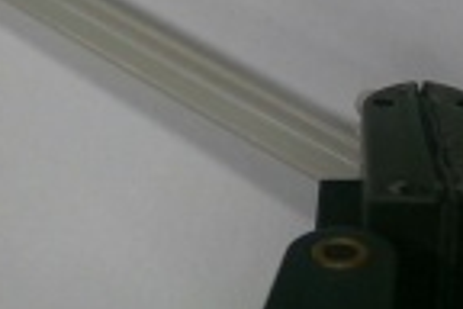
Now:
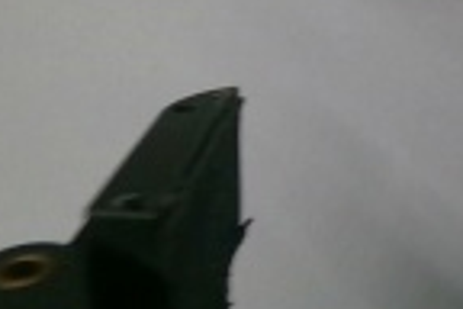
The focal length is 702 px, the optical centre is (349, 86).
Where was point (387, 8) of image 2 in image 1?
out of view
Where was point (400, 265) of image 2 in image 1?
[227, 244]
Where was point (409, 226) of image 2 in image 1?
[237, 202]
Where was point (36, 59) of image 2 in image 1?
out of view
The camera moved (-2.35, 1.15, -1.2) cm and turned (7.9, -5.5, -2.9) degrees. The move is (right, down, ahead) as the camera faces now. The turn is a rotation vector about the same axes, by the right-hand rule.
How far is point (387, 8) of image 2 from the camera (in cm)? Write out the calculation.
Match in image 1: out of view, so can't triangulate
Depth ≈ 17.4 cm
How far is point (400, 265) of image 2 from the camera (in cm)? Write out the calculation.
Match in image 1: (227, 244)
Lens distortion: small
Without the rotation = (227, 244) rotated by (-7.9, 5.5, 2.9) degrees = (281, 342)
Parallax in x = 281 − 400 = -119 px
Pixels from centre = 281 − 349 = -68 px
Depth = (focal length × move right − pixels from centre × move ahead) ÷ parallax = (702 × (-2.35) − (-68) × (-1.2)) ÷ (-119) = (-1649.7 − 81.6) ÷ (-119) = -1731.3 ÷ (-119) = 14.5 cm
